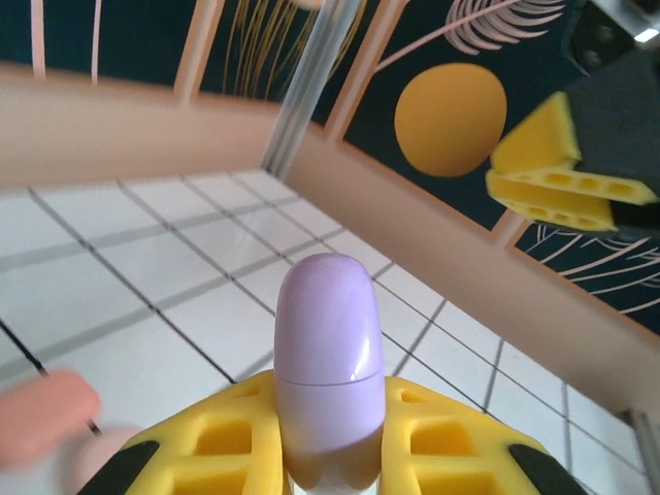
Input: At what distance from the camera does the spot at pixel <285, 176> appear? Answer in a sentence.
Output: I'd estimate 82.0 cm.
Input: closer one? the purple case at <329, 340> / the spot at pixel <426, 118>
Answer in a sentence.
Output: That would be the purple case at <329, 340>.
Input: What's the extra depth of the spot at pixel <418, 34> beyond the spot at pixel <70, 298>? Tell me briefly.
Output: 31.6 cm more distance.
